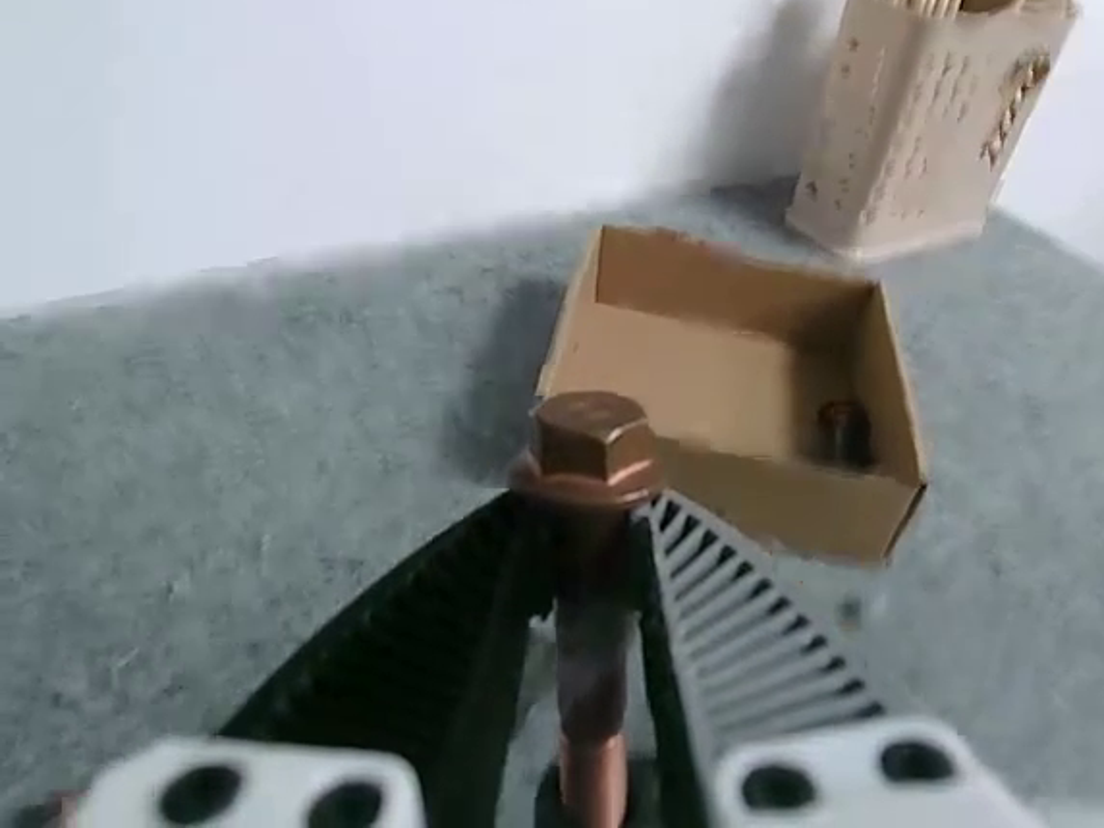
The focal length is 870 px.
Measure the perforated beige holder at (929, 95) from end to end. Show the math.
Physical size ≈ 15.3 cm
Edge pixels: (893, 253), (960, 13)
Size in pixels = √((960 − 893)² + (253 − 13)²) = 249 px
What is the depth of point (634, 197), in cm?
56.9
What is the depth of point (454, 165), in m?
0.479
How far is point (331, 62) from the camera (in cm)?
41.1
